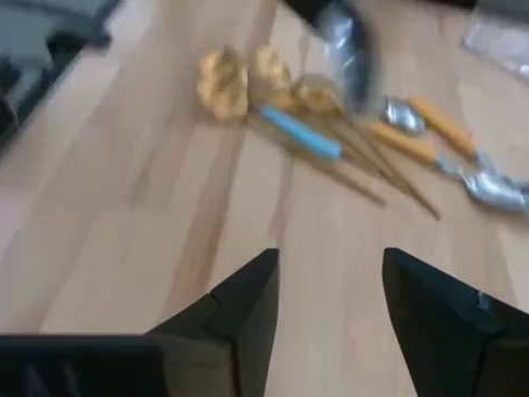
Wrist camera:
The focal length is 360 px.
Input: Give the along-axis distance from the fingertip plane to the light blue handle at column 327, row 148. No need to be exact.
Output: approximately 224mm
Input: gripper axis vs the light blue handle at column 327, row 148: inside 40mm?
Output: yes
